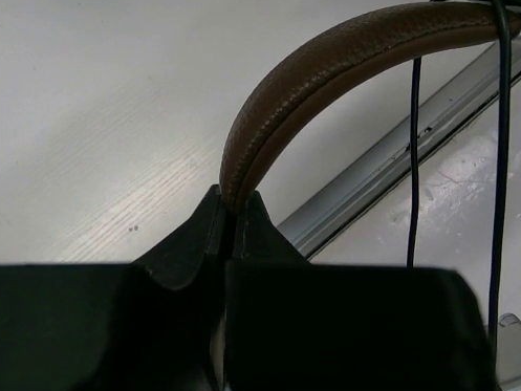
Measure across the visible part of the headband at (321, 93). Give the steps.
Actual size: about 7.7 cm
Endpoints: (221, 160), (459, 2)
Size in the image = sqrt((459 - 221)^2 + (160 - 2)^2) = 286 px
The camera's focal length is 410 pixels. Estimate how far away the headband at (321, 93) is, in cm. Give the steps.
Depth = focal length * actual size / size in the image = 410 * 7.7 / 286 = 11.0 cm
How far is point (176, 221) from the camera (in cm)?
38.3
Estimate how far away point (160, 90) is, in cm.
39.2
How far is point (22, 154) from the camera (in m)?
0.382
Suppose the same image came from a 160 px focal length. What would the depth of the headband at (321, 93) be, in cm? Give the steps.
Depth = focal length * actual size / size in the image = 160 * 7.7 / 286 = 4.3 cm
